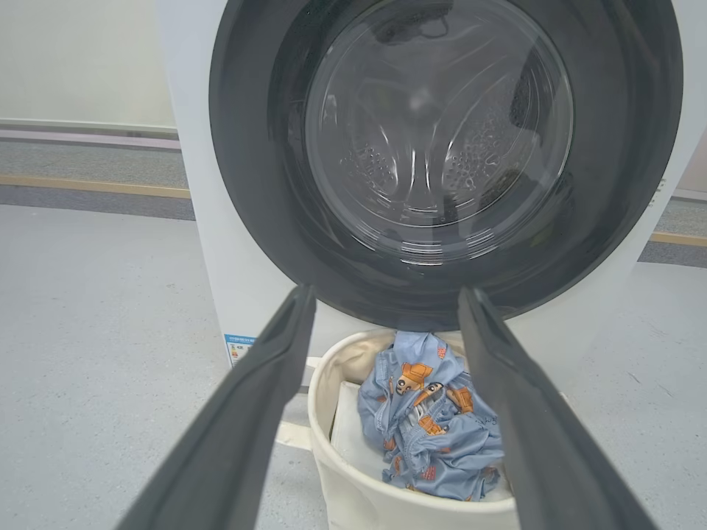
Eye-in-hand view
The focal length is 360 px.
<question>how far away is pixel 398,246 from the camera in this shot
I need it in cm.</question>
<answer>51.3cm</answer>
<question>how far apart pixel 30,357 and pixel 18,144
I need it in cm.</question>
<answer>111.8cm</answer>
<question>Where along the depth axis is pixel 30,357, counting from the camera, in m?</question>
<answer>0.812m</answer>
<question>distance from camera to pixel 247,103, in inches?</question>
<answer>15.1in</answer>
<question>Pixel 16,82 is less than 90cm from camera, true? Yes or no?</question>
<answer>no</answer>
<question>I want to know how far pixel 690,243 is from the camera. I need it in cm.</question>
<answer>105.6cm</answer>
